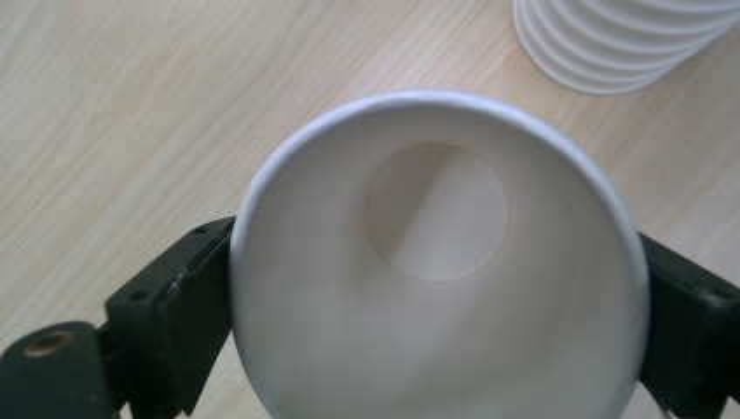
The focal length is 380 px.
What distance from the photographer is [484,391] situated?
0.09 meters

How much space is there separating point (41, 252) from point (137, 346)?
0.19 metres

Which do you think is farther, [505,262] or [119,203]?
[119,203]

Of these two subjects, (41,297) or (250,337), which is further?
(41,297)

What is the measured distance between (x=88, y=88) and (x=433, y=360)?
0.23m

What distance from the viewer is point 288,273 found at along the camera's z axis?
9.4 cm

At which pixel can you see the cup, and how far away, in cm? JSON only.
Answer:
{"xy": [437, 262], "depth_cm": 14.2}

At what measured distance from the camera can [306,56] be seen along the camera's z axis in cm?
20.0

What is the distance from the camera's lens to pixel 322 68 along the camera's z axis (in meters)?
0.20

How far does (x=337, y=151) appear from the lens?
3.41 inches

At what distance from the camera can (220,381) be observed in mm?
184

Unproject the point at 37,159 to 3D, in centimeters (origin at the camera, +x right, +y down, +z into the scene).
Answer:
(-18.1, -2.7, 20.5)

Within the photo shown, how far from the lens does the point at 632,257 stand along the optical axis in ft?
0.22

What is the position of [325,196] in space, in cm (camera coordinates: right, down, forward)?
(-1.1, -0.3, 9.9)

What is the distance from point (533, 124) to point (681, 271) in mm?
38

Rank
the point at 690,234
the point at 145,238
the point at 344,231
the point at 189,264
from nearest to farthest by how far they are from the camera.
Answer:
1. the point at 189,264
2. the point at 344,231
3. the point at 690,234
4. the point at 145,238

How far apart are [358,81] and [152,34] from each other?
12.1cm

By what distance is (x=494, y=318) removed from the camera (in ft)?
0.36
